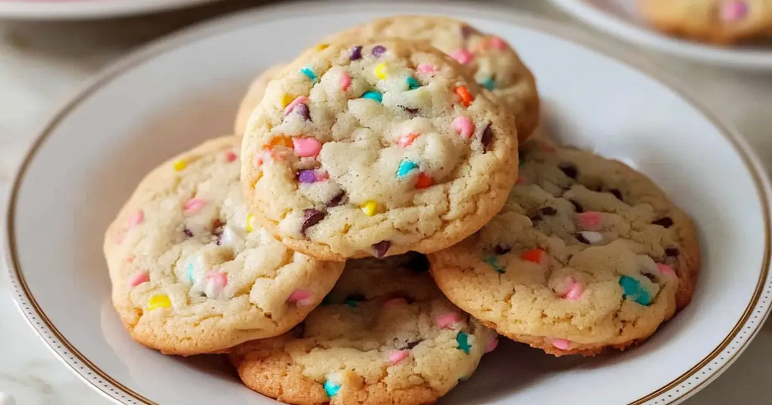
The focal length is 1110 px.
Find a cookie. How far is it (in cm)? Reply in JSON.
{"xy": [376, 153], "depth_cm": 30.1}
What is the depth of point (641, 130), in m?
0.375
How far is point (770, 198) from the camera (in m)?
0.335
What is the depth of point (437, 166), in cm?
29.4
